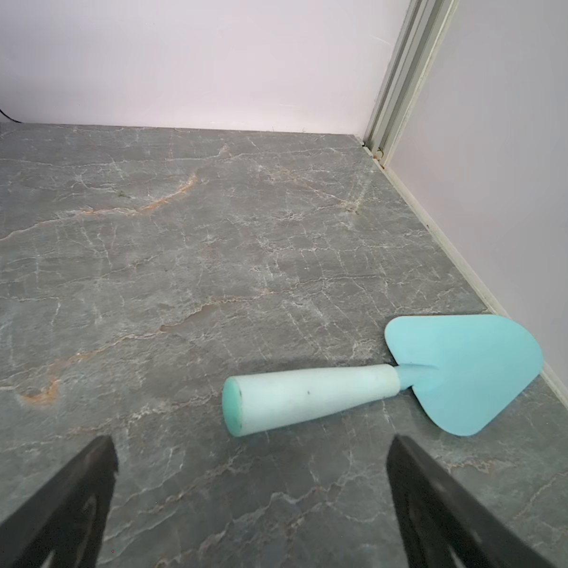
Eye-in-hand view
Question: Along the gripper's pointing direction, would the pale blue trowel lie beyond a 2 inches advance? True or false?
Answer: true

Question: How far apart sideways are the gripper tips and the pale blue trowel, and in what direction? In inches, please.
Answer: right by 5.4 inches

